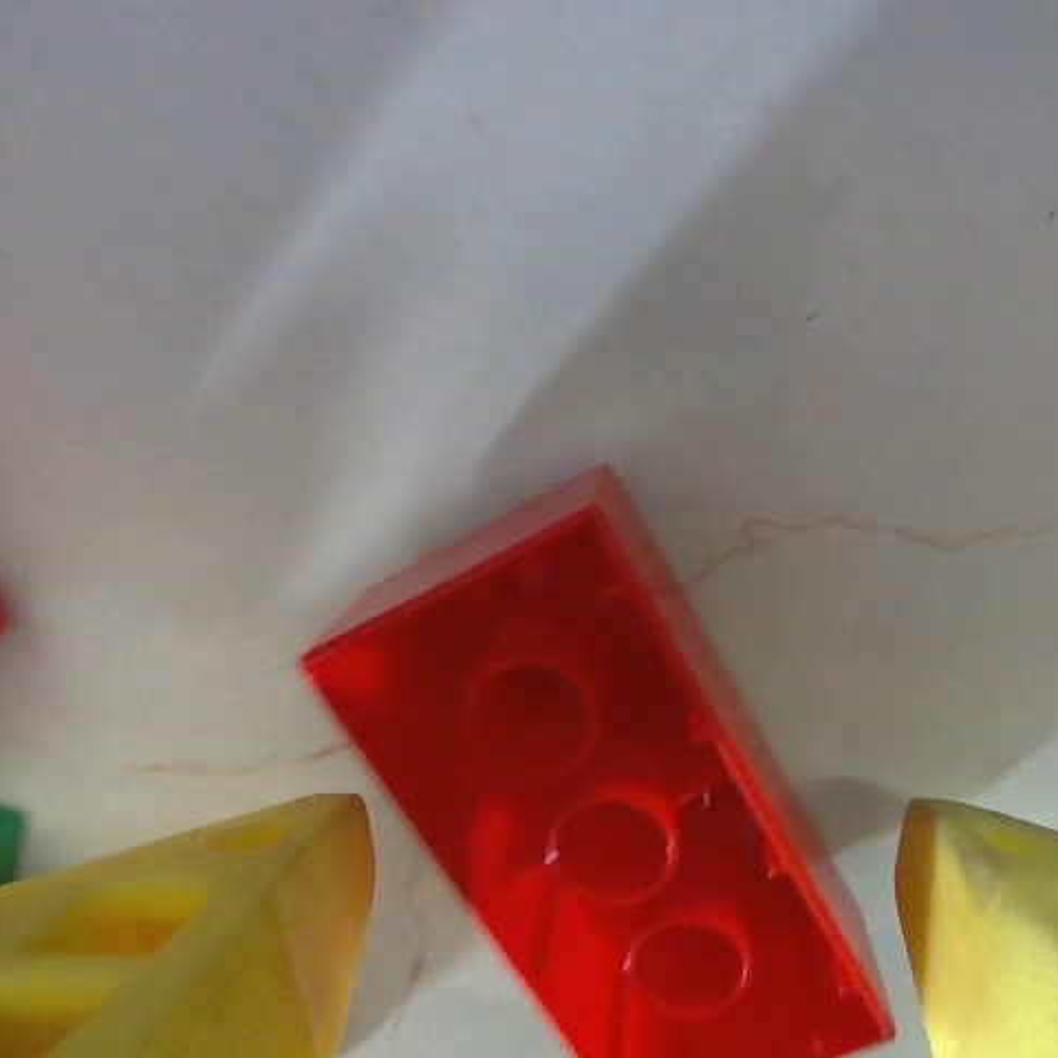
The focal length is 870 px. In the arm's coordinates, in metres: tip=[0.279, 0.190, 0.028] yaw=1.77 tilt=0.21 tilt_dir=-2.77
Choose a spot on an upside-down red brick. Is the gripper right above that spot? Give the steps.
Upside-down red brick: pixel (609, 816)
Where the gripper would land: (638, 838)
Error right in the image ≈ -0.003 m
Error up in the image ≈ 0.006 m
Image right, in the arm's axes = (cos(yaw), sin(yaw)) = (cos(1.77), sin(1.77)) = (-0.198, 0.980)
Image up, in the arm's axes = (-sin(yaw), cos(yaw)) = (-0.980, -0.198)
Move = error right × image right + error up × image up = -0.003 × (-0.198, 0.980) + 0.006 × (-0.980, -0.198) = (-0.005, -0.004) m
Target = tip + move = (0.279, 0.190) + (-0.005, -0.004) = (0.274, 0.186) m
Length of the move = √((-0.005)² + (-0.004)²) = 0.006 m
Lined up (within 0.02 m)? 0.006 < 0.02, so yes
